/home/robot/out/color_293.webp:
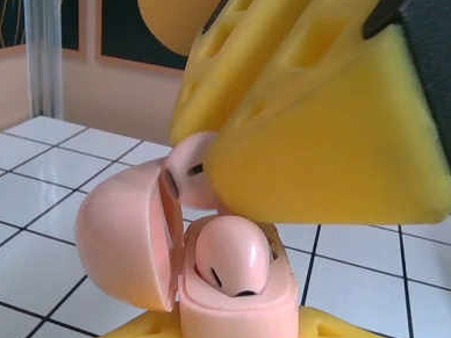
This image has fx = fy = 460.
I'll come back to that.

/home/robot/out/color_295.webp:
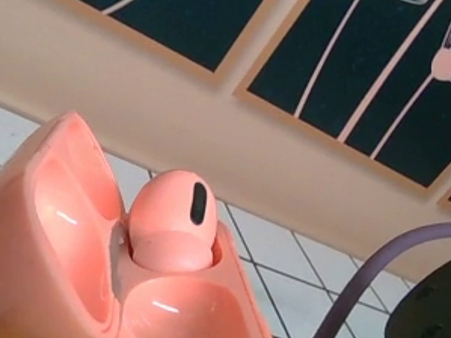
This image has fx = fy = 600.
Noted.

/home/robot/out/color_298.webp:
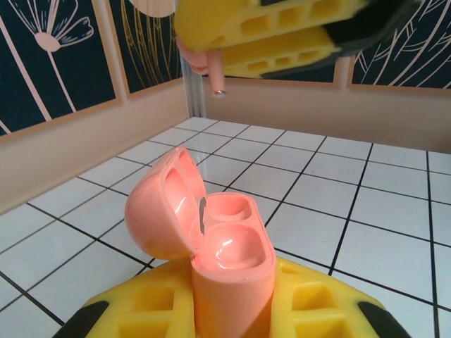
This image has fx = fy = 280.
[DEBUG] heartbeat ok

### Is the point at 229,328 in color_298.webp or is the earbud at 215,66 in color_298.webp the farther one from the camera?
I think the earbud at 215,66 in color_298.webp.

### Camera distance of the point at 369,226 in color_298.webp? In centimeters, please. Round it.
About 38 cm.

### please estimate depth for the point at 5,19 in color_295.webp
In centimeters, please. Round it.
Maybe 53 cm.

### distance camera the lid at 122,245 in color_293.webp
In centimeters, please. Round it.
Looks like 7 cm.

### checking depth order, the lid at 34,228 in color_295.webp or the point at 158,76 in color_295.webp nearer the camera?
I'd say the lid at 34,228 in color_295.webp.

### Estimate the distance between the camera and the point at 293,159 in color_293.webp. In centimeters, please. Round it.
Estimated at 7 cm.

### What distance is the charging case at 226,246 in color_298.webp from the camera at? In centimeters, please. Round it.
Roughly 8 cm from the viewpoint.

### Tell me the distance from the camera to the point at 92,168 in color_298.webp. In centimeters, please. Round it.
Around 63 cm.

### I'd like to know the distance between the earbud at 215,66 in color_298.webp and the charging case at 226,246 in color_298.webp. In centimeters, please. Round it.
Estimated: 7 cm.

